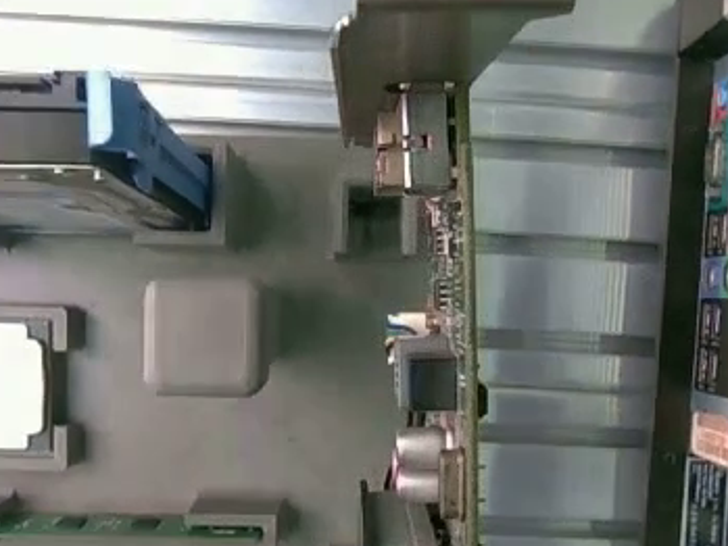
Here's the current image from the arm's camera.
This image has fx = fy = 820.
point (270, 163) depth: 341 millimeters
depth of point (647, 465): 332 millimeters
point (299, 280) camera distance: 339 millimeters
